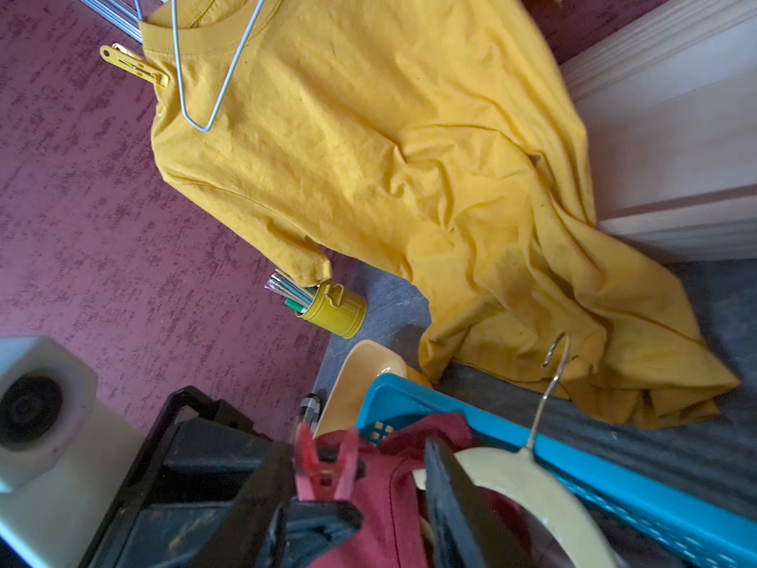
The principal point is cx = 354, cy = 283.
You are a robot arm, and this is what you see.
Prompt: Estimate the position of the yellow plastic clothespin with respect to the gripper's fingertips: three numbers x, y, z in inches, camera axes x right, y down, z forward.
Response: -9.0, -9.8, 8.1

